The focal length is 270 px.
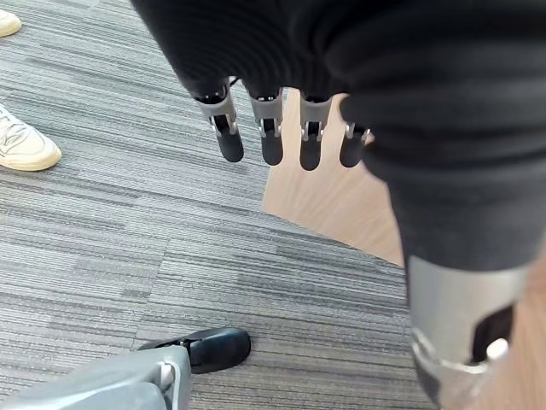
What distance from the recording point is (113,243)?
18.88 inches

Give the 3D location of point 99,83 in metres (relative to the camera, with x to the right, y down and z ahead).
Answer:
(-0.434, -0.334, 0.648)

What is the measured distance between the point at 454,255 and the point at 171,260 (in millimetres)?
487

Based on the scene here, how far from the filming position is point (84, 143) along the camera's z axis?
0.56 metres

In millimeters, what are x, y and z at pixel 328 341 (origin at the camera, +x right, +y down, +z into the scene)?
(85, 209, 469)

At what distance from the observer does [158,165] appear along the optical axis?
57.0cm

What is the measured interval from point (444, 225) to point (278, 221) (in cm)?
48.6

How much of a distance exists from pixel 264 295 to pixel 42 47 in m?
0.83

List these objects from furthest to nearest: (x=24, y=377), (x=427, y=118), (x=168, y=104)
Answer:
1. (x=168, y=104)
2. (x=24, y=377)
3. (x=427, y=118)

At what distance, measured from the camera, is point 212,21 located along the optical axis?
0.06m

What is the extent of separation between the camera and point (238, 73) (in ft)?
0.25

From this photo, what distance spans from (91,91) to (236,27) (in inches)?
29.96

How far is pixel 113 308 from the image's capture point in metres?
0.44

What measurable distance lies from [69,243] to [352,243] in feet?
1.72

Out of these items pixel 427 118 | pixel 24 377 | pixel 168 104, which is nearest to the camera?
pixel 427 118

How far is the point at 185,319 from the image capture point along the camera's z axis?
44.8 centimetres

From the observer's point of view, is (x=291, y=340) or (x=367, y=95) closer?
(x=367, y=95)

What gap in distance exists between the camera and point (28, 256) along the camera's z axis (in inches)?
17.67

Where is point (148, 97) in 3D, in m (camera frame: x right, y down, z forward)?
(-0.319, -0.301, 0.653)

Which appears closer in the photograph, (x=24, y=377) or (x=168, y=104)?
(x=24, y=377)

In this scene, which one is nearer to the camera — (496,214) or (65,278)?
(496,214)

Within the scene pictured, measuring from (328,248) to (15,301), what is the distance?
0.53 meters

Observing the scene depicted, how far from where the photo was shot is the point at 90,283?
0.45 metres
